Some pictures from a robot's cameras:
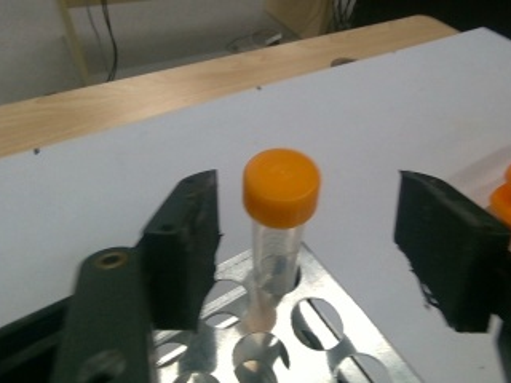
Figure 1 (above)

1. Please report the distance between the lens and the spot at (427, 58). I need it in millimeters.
419 mm.
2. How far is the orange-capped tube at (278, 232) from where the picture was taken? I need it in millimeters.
95 mm.
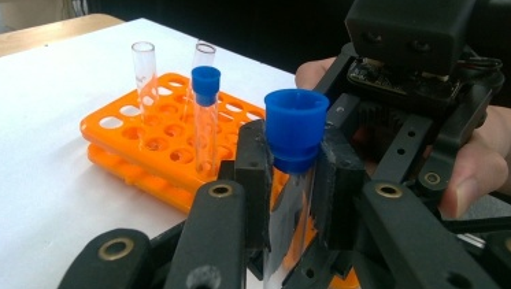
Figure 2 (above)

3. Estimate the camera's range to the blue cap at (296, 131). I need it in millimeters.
86 mm.
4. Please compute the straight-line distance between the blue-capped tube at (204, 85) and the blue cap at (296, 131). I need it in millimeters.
93 mm.
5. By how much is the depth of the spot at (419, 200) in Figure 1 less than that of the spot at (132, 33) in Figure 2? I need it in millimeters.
395 mm.
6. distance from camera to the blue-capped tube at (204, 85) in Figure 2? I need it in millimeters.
165 mm.
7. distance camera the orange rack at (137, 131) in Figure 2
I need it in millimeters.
239 mm.
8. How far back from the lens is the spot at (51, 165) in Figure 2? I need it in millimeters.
252 mm.
